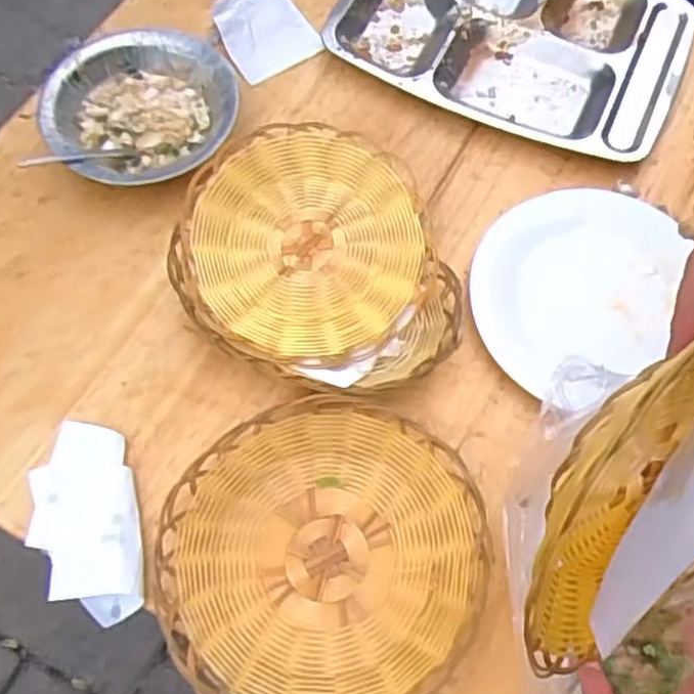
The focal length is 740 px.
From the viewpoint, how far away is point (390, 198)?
639mm

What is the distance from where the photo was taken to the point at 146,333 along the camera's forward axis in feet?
2.14

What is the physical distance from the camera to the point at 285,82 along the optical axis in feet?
2.52

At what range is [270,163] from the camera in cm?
64.3

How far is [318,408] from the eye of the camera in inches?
22.71

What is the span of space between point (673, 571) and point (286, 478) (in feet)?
0.96

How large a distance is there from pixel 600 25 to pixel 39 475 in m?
0.72

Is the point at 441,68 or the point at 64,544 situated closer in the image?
the point at 64,544

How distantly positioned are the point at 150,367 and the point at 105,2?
116.2 centimetres

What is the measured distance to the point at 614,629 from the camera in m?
0.38

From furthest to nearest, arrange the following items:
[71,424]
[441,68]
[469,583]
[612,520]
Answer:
[441,68] → [71,424] → [469,583] → [612,520]

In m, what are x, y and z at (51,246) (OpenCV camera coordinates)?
(-0.269, -0.092, 0.701)

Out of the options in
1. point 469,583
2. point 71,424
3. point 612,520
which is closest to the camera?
point 612,520

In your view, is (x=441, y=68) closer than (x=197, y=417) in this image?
No

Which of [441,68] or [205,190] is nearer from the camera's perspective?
[205,190]

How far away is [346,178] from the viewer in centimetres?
64.0

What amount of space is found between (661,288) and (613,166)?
0.441 ft

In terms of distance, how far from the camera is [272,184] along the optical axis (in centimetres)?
64.2

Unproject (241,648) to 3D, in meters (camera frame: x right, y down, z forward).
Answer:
(-0.074, 0.212, 0.523)

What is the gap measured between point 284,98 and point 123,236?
21.8 cm

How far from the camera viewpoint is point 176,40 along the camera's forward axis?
748mm

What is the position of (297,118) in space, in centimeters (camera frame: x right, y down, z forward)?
(-4.9, -23.0, 75.5)

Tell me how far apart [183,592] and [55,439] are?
167 mm
